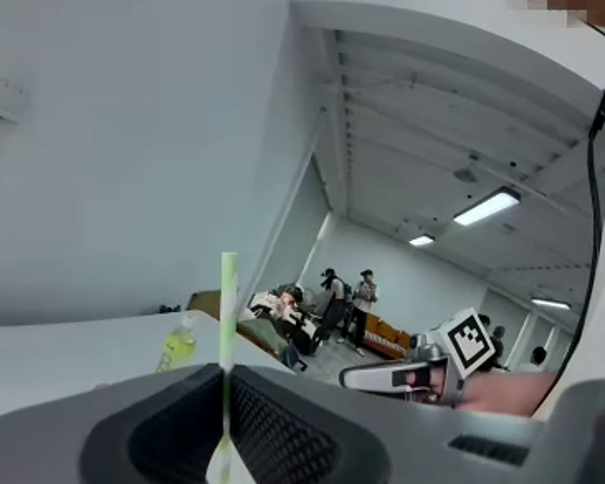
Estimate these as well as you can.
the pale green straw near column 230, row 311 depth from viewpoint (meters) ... 0.10
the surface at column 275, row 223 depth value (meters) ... 2.05
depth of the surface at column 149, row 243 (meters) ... 0.79
